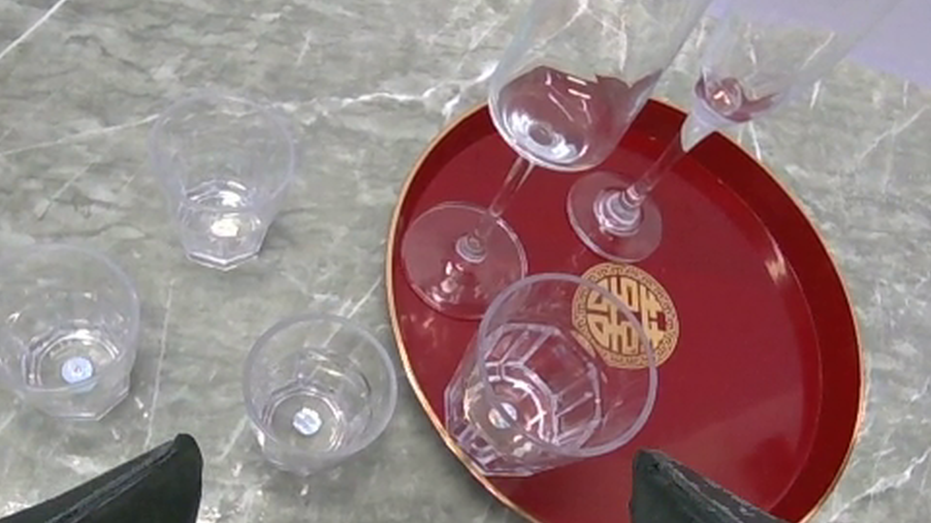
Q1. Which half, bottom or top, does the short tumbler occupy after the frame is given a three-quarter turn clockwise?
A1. bottom

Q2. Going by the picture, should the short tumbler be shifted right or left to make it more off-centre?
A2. left

